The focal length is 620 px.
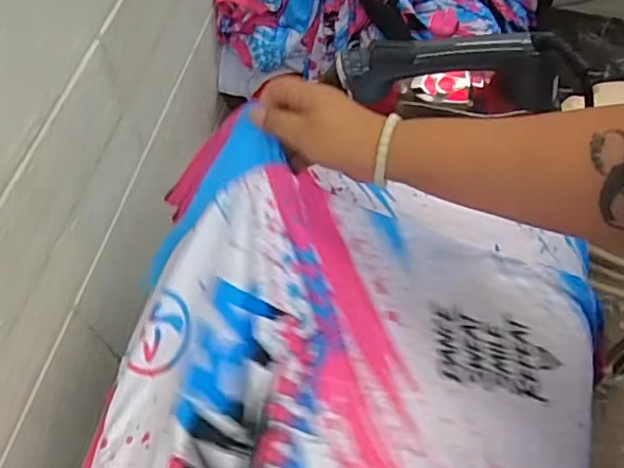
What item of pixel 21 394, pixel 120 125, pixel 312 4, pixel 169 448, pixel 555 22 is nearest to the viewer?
pixel 169 448

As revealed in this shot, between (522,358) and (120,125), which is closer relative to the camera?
(522,358)

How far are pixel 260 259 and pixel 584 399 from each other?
0.278 meters

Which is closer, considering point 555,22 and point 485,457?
point 485,457

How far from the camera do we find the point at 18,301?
23.52 inches

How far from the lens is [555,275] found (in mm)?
533

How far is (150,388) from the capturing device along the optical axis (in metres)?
0.487

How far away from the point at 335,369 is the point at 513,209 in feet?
0.580

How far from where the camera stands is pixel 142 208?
0.833 metres

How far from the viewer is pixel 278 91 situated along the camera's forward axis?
1.614 feet

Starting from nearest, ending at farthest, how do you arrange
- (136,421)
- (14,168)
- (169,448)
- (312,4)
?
(169,448), (136,421), (14,168), (312,4)

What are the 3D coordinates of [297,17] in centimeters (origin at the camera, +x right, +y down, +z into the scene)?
(-2.0, -32.2, 88.5)

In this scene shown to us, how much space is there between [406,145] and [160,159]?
0.474 metres

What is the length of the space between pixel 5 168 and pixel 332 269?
0.284m

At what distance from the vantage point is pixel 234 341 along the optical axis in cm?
47.3

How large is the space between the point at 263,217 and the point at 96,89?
10.98 inches

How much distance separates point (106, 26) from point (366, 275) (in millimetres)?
368

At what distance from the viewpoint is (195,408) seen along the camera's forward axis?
45.0 cm

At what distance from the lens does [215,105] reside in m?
1.016

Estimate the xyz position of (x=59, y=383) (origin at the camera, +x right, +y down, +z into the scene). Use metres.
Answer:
(-0.276, 0.161, 0.715)

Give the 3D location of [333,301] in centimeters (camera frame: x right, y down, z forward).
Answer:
(1.8, 5.1, 49.1)

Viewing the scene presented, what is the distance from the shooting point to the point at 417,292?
1.679 ft

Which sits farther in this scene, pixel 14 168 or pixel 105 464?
pixel 14 168
